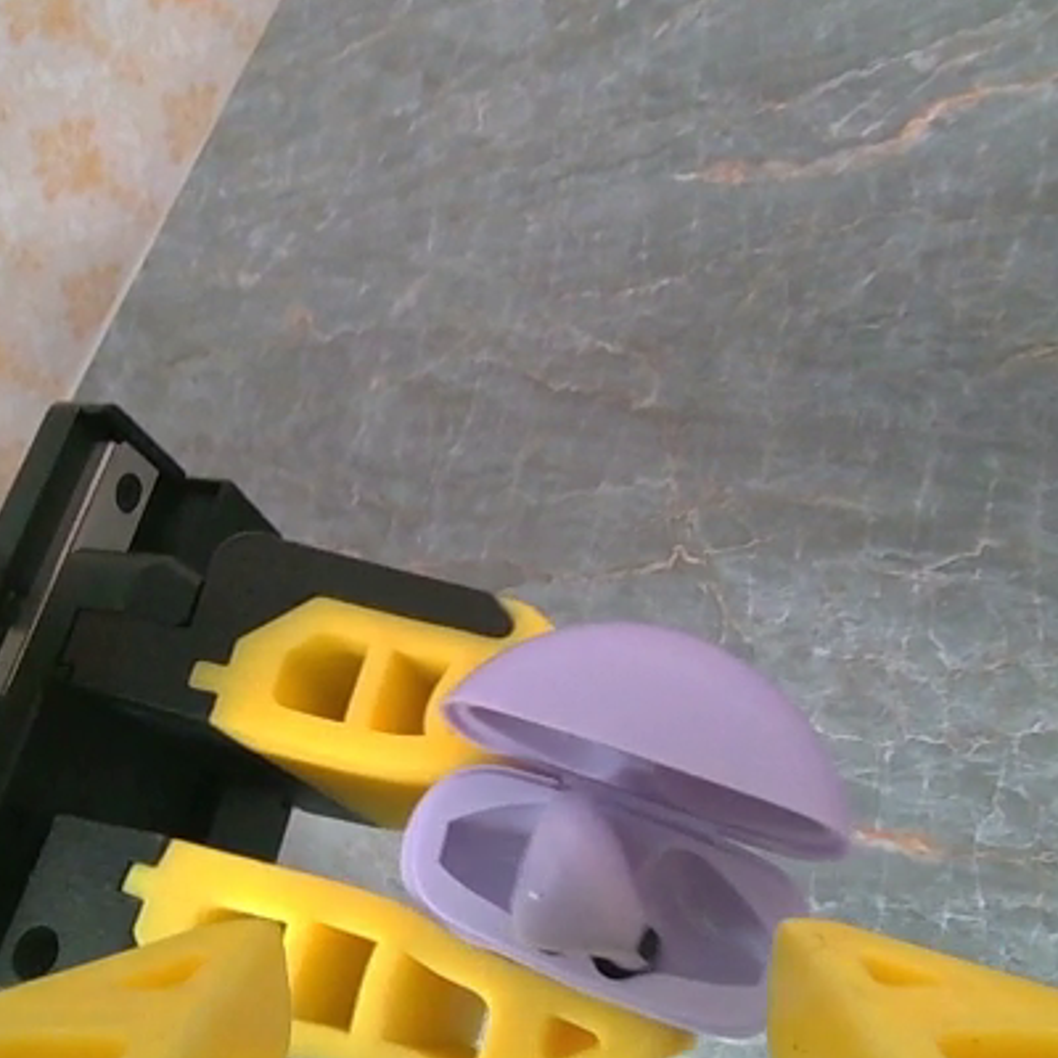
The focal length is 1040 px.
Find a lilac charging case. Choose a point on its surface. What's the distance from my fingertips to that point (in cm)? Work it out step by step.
Where the fingertips would meet: at (527, 964), depth ≈ 9.3 cm
Lilac charging case: at (686, 749), depth ≈ 10.5 cm
Ahead = object depth - fingertip depth = 10.5 - 9.3 = 1.2 cm
Right of the fingertips ≈ 1.6 cm
Down from the fingertips ≈ -1.8 cm
Distance = √(ahead² + right² + down²) = √(1.2² + 1.6² + (-1.8)²) = 2.7 cm
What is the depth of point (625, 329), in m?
0.428
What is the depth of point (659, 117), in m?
0.450
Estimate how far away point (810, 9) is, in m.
0.422
